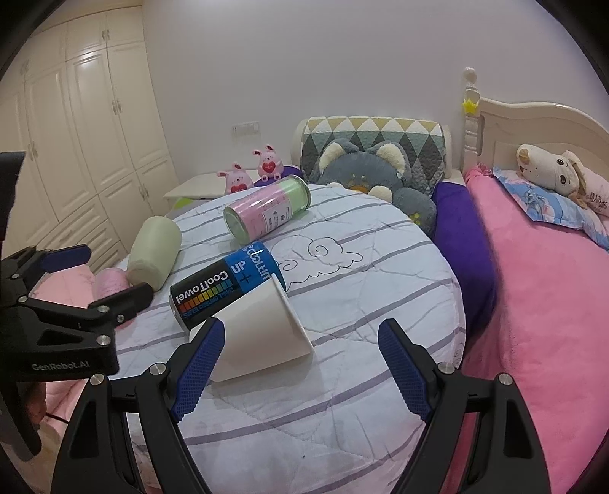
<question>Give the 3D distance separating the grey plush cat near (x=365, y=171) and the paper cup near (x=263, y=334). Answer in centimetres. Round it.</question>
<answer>About 81 cm</answer>
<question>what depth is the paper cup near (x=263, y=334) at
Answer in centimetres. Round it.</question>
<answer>About 16 cm</answer>
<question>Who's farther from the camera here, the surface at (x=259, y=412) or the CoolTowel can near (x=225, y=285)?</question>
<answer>The CoolTowel can near (x=225, y=285)</answer>
